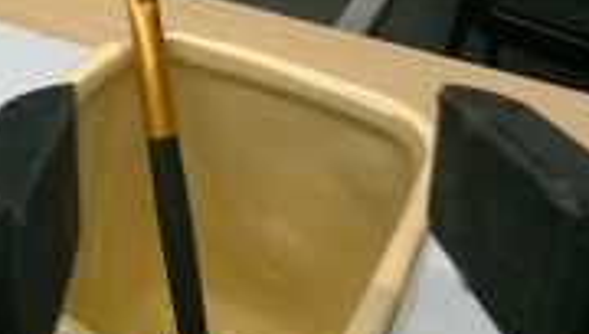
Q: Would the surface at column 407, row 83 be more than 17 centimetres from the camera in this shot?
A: Yes
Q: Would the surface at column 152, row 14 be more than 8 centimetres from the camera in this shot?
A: Yes
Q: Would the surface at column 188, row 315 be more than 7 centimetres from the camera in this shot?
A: Yes
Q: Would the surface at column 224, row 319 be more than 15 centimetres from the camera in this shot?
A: Yes
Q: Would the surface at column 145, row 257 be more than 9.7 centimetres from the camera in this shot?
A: Yes
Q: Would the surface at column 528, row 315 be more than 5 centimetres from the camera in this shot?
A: Yes
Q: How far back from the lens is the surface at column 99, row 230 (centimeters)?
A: 18.4
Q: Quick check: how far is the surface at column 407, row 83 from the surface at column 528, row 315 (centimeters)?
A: 30.0
